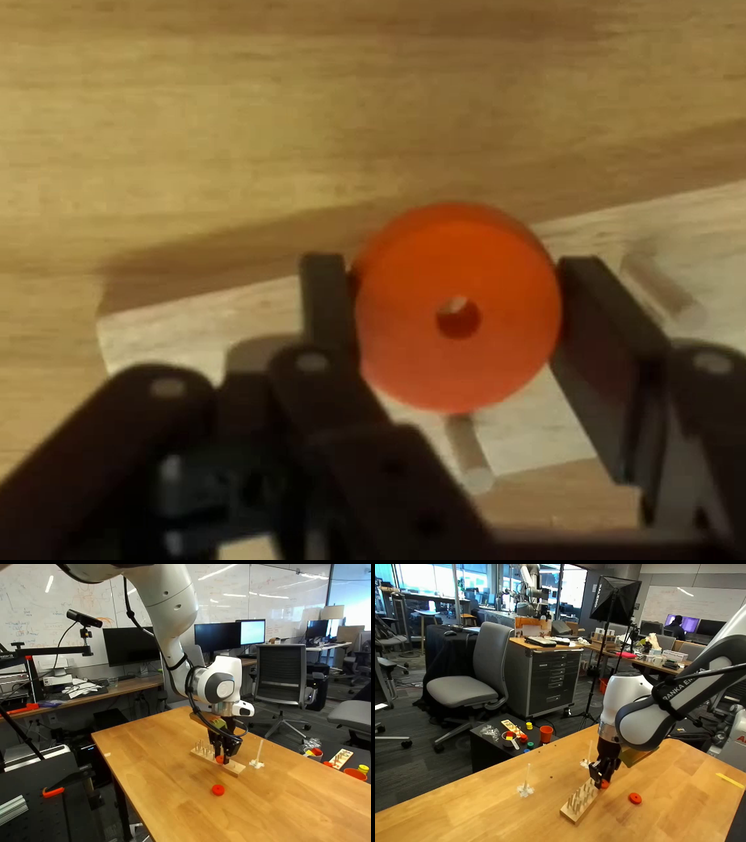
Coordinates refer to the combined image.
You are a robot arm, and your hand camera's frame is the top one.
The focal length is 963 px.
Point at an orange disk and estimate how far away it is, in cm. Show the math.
Location: (423, 356)
Edge pixels: (443, 205), (471, 410)
Apparent size = sqrt((471 - 443)^2 + (410 - 205)^2) = 207 px
True size: about 3.5 cm
Distance from the camera = focal length * true size / apparent size = 963 * 3.5 / 207 = 16.3 cm
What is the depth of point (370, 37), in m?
0.187
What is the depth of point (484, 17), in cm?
18.6
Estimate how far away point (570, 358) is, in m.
0.159
